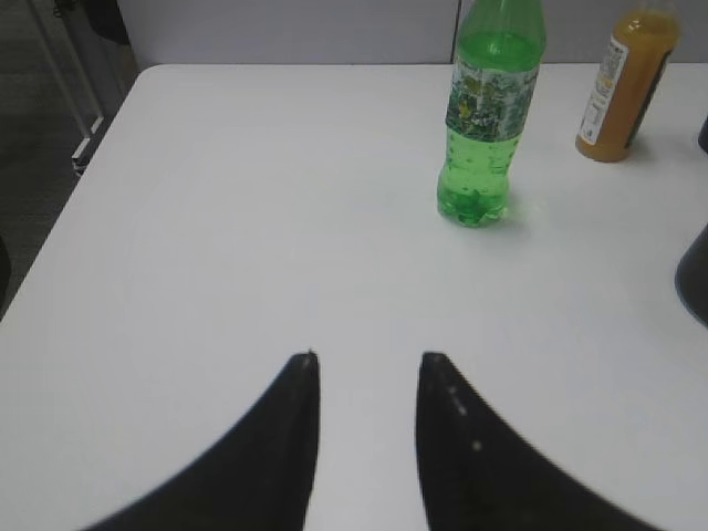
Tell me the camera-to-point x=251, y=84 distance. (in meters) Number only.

0.660

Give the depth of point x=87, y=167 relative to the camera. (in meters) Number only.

0.542

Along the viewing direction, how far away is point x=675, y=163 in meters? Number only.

0.586

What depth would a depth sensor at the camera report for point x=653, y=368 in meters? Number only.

0.409

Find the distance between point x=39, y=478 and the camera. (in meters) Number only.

0.338

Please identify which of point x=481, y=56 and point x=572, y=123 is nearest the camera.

point x=481, y=56

